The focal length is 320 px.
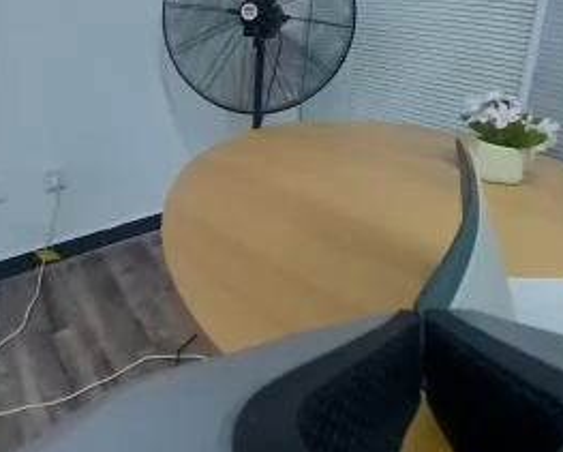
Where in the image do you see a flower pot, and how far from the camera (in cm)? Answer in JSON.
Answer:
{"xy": [501, 142], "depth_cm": 49.4}

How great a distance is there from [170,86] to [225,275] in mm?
1332

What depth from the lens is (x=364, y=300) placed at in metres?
0.285

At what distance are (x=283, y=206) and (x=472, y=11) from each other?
99.4 cm

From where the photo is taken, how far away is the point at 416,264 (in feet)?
1.059

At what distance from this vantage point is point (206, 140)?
5.318ft

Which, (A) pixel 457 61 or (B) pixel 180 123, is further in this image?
(B) pixel 180 123

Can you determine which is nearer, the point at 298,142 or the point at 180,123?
the point at 298,142

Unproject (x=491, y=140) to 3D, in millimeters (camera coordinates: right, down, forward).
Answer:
(392, -157, 510)

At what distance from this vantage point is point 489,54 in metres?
0.813

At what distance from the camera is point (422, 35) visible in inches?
38.47

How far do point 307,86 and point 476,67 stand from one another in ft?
2.235

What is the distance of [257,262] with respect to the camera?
0.336m

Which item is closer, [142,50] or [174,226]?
[174,226]

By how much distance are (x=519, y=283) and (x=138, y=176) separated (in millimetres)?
1556

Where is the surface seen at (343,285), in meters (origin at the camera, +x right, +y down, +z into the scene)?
(0.055, 0.056, 0.303)

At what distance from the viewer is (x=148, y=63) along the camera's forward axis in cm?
130.4

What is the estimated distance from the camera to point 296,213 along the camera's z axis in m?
0.423

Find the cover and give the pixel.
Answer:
(465, 230)
